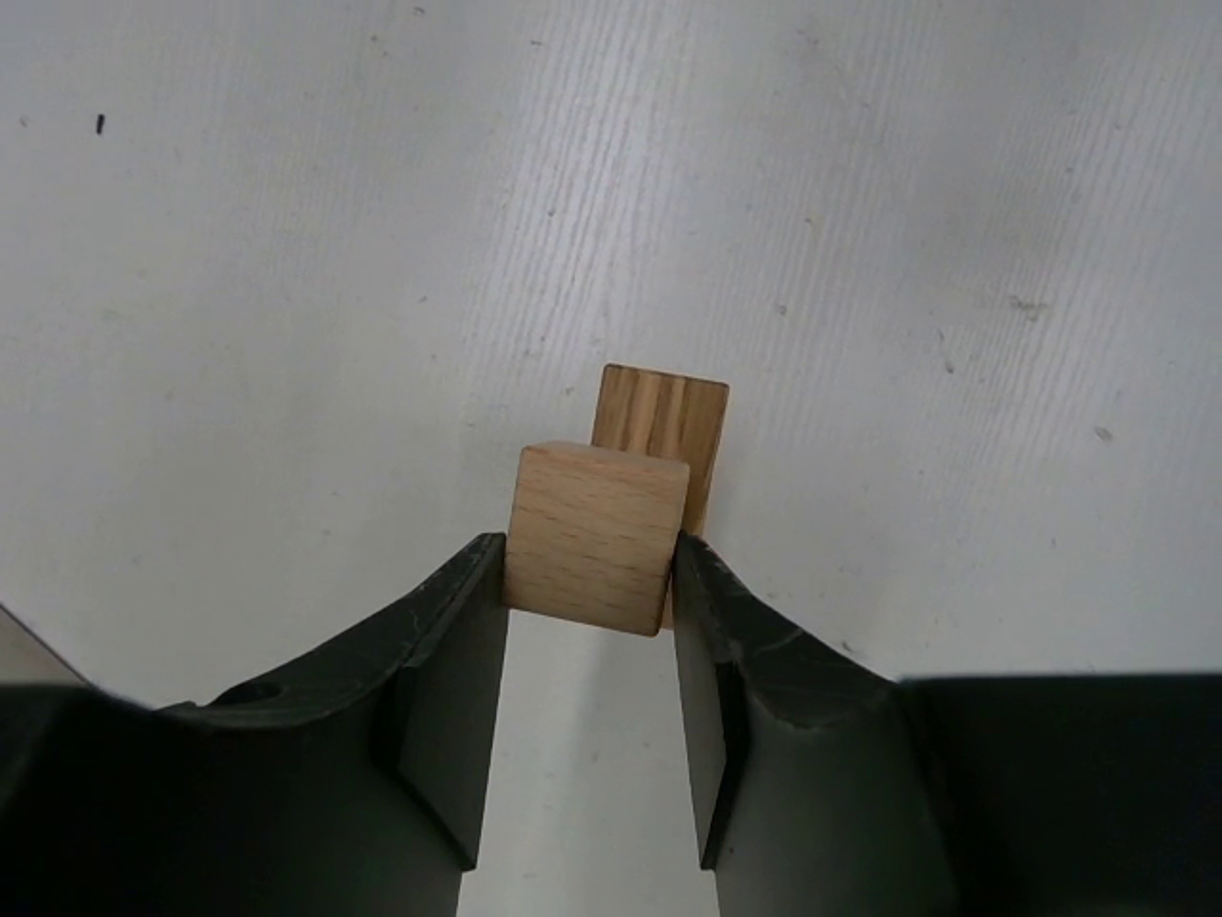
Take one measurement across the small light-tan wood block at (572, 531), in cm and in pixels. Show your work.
Real span ≈ 2.9 cm
Edges: (511, 520), (672, 550)
Span in the image = sqrt((672 - 511)^2 + (550 - 520)^2) = 164 px
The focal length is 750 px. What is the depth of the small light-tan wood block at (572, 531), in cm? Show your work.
Depth = focal length * real span / span in the image = 750 * 2.9 / 164 = 13.3 cm
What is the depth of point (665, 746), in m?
0.29
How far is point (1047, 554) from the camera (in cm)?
27.3
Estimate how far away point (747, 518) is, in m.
0.28
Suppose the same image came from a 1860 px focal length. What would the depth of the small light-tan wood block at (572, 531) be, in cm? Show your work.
Depth = focal length * real span / span in the image = 1860 * 2.9 / 164 = 32.9 cm
